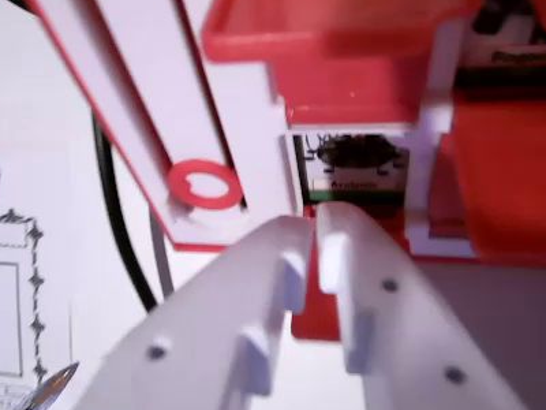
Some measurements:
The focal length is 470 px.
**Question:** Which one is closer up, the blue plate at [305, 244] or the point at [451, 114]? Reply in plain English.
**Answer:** I can't spot any blue plate.

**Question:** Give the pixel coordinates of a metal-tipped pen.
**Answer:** [30, 403]

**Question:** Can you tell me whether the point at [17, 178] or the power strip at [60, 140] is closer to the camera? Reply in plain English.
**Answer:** I don't see a power strip.

